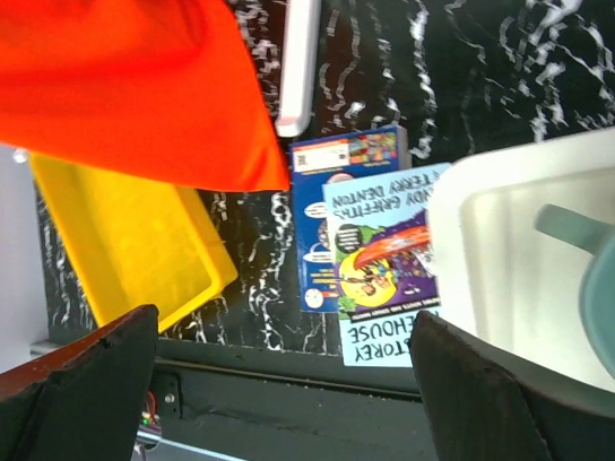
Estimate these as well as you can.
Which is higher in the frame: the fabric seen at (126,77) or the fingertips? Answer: The fabric seen at (126,77)
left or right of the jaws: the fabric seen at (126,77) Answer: Left
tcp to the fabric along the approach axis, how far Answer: About 32.7 centimeters
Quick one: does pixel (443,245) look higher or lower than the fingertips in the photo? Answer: Higher
